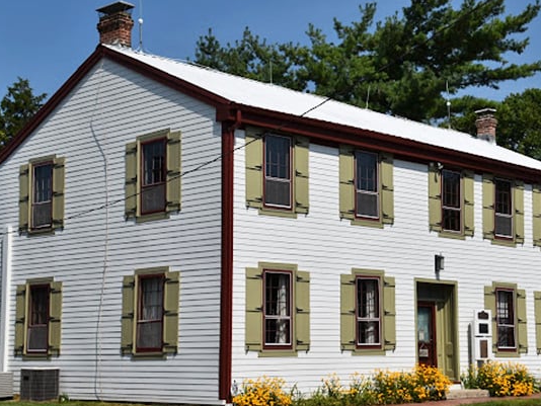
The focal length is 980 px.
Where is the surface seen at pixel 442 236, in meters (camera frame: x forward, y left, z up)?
(23.46, -4.09, -0.80)

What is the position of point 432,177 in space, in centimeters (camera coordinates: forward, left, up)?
(2349, -385, 60)

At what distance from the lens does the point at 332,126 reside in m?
20.8

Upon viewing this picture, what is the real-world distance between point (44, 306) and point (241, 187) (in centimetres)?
637

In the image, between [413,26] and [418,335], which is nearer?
[418,335]

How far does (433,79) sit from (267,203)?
23695 millimetres

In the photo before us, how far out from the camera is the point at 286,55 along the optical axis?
1883 inches

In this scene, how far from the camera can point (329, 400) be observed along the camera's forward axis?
19.2 m

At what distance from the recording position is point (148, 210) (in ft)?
67.8

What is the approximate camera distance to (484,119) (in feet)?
105

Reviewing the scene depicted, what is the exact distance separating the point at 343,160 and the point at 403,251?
8.89 ft

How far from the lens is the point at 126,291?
2063 cm

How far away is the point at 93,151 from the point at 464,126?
27814 mm

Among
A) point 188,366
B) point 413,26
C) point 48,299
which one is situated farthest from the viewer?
point 413,26

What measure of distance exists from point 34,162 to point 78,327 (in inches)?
177

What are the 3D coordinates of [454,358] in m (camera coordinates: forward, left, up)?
(23.41, -4.39, -3.72)

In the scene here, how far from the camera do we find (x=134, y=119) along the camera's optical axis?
21495 millimetres

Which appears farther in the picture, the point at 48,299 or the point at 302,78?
the point at 302,78

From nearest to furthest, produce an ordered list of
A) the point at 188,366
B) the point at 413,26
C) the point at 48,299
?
1. the point at 188,366
2. the point at 48,299
3. the point at 413,26

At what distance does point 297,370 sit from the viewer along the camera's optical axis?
19588mm

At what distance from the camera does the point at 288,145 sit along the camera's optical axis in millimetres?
20282

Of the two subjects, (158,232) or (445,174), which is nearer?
(158,232)

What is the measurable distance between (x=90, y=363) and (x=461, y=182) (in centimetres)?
995
